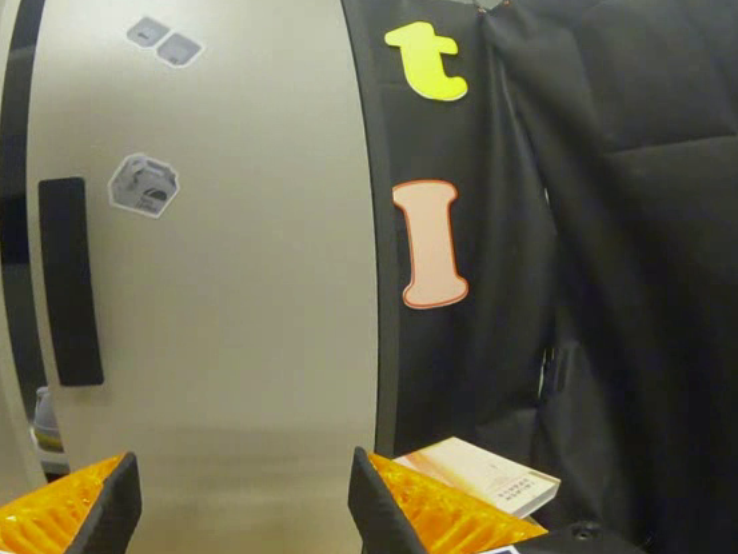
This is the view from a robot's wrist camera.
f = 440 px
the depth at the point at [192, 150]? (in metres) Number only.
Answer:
0.243
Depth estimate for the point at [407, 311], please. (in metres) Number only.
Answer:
0.907
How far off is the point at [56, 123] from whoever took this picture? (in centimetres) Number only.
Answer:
19.7
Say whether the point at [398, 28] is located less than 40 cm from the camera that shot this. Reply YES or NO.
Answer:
NO
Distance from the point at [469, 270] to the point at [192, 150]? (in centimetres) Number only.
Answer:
80.9
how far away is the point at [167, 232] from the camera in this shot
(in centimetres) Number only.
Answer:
24.0
